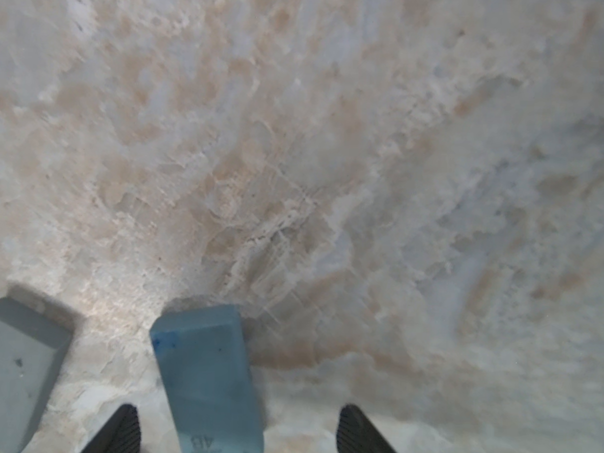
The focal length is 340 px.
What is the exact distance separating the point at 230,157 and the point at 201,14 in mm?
34

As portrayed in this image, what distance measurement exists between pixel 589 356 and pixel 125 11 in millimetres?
157

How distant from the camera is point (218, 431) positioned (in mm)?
98

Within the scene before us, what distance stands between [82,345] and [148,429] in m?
0.036

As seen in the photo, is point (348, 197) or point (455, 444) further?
point (455, 444)

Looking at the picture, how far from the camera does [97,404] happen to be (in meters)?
0.105

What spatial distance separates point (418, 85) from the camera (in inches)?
3.62

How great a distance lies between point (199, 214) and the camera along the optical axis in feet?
0.307

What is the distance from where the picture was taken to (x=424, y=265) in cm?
10.3

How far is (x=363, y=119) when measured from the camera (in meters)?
0.093

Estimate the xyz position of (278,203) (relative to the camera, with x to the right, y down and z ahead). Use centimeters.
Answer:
(-0.8, -0.6, 9.5)

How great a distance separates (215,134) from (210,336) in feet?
0.171

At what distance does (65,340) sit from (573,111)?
152 mm

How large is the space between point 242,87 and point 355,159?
35mm

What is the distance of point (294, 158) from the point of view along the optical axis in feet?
0.305

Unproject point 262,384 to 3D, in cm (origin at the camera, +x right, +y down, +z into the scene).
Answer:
(-1.4, 4.8, 10.8)

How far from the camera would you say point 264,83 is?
0.088 m

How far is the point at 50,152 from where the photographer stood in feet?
0.280

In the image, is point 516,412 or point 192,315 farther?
point 516,412

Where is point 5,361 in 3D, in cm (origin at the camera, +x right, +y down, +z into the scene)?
(-9.2, 3.9, 8.9)
